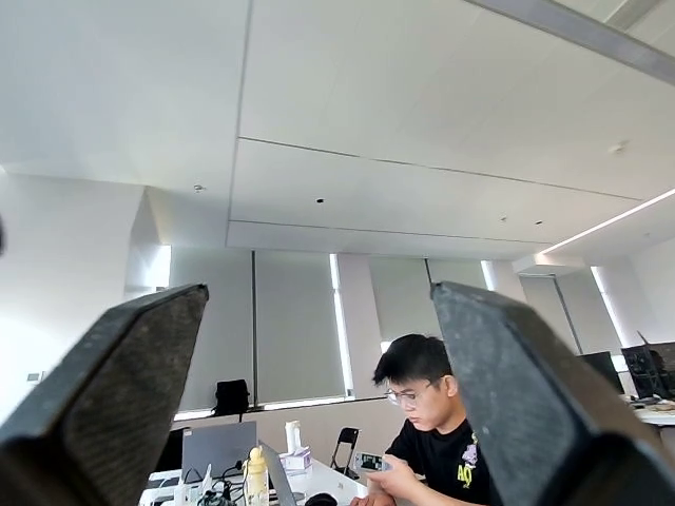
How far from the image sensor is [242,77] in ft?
5.200

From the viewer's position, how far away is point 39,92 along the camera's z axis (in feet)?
5.068

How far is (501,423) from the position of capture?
0.220ft

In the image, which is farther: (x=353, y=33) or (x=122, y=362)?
(x=353, y=33)

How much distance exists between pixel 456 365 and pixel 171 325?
0.237 ft

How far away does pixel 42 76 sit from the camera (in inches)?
57.93

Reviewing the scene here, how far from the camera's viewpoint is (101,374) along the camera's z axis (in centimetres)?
5.9

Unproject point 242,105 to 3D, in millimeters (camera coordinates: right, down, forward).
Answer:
(-460, -893, 1731)

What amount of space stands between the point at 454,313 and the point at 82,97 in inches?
84.98

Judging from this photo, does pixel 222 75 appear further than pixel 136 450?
Yes

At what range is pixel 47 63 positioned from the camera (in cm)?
142.4

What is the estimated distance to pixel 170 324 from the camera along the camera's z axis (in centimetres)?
7.7

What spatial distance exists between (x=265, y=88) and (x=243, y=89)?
11.2cm

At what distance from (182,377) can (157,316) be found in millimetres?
20

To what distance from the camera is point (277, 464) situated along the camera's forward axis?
0.736 metres

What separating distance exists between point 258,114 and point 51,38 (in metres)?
0.927

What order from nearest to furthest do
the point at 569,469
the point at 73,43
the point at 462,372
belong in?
the point at 569,469, the point at 462,372, the point at 73,43

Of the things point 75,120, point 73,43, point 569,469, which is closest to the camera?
point 569,469

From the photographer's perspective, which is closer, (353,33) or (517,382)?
(517,382)

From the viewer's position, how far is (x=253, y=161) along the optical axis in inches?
83.87

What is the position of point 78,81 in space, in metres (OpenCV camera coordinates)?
(-1.192, -0.912, 1.521)

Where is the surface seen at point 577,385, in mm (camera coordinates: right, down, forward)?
(43, 19, 54)
